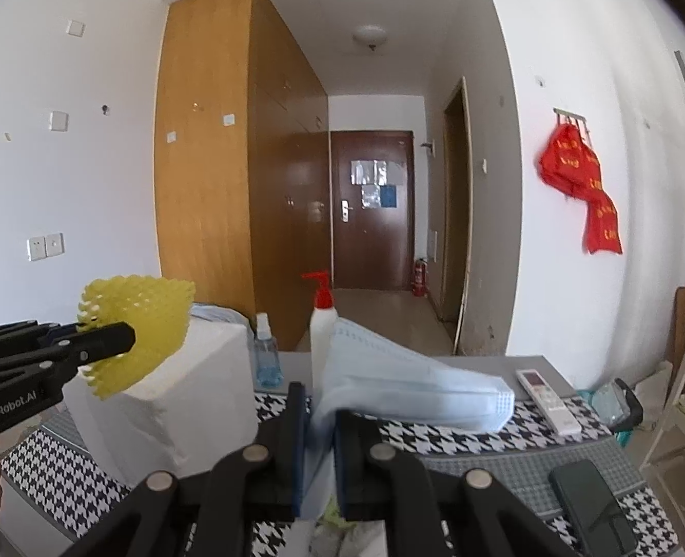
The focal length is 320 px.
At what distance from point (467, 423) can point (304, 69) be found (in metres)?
2.985

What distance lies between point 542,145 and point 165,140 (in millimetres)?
1865

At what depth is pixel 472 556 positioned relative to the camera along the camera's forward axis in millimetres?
45

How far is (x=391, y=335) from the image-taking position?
8.468 feet

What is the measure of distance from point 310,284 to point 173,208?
1.533m

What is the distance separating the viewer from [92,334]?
128 millimetres

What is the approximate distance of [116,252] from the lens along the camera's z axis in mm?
1211

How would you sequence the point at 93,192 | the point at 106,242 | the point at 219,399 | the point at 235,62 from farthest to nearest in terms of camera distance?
the point at 235,62 → the point at 106,242 → the point at 93,192 → the point at 219,399

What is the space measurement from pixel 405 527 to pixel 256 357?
481 mm

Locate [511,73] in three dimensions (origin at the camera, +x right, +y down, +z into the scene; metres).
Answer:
(0.792, -0.965, 1.067)

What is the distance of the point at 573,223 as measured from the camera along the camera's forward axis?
1163 mm

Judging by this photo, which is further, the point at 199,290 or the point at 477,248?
the point at 477,248

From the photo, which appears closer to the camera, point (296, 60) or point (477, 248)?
point (477, 248)

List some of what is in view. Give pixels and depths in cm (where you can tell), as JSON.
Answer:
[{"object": "foam box", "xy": [173, 413], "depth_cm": 21.2}, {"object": "phone", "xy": [591, 511]}]

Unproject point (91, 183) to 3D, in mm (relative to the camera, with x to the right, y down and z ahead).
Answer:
(-1083, -459, 1013)

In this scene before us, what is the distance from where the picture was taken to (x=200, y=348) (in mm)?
287

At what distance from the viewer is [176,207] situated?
1.482m

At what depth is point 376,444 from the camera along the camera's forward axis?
79mm
